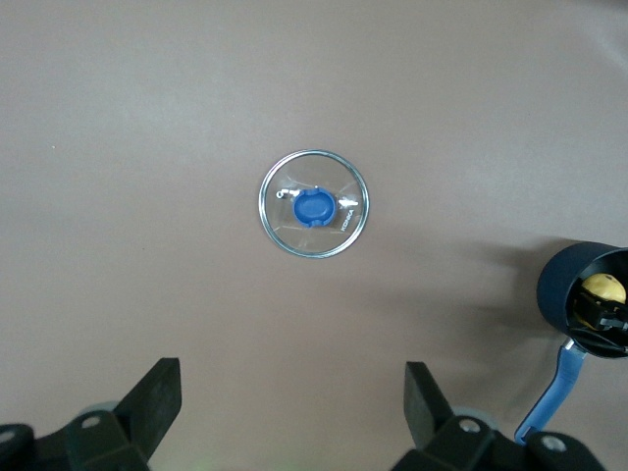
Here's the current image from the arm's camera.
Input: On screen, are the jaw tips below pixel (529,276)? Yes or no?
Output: Yes
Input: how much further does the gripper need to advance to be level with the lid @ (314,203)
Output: 0.394 m
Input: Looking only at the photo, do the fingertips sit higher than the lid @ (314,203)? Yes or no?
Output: No
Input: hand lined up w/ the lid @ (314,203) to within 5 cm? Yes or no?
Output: No
